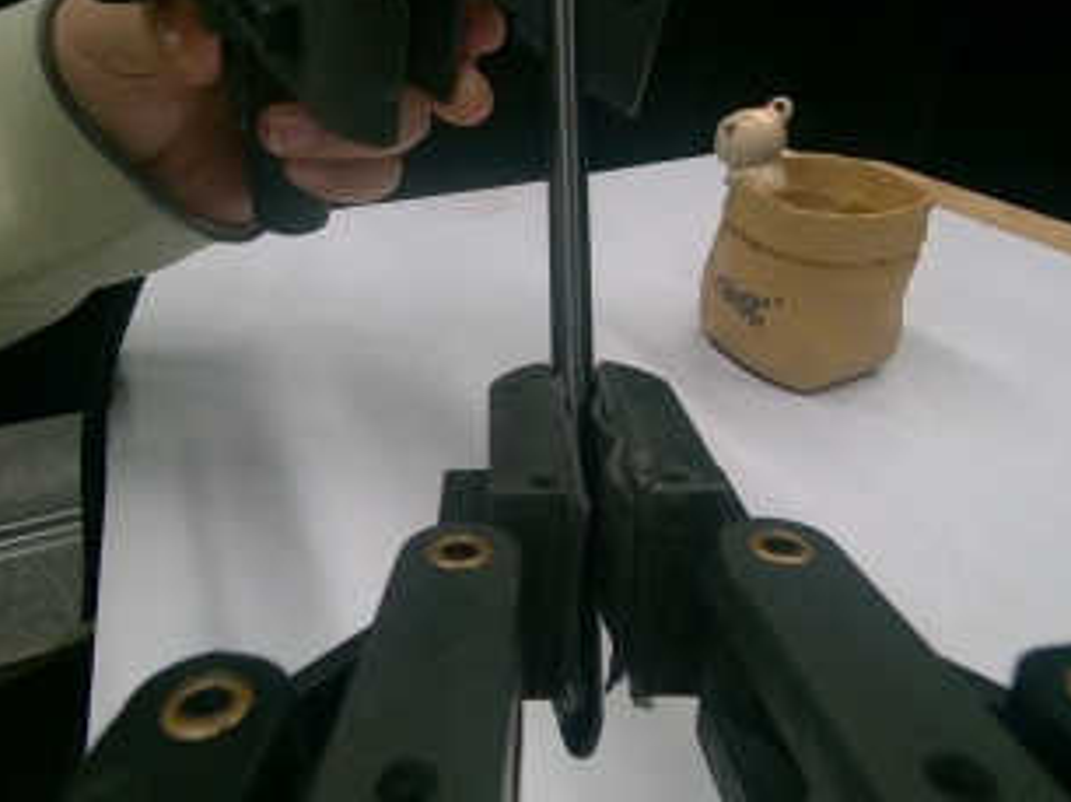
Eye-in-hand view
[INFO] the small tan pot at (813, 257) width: 7.4 cm
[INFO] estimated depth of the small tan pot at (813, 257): 28.3 cm
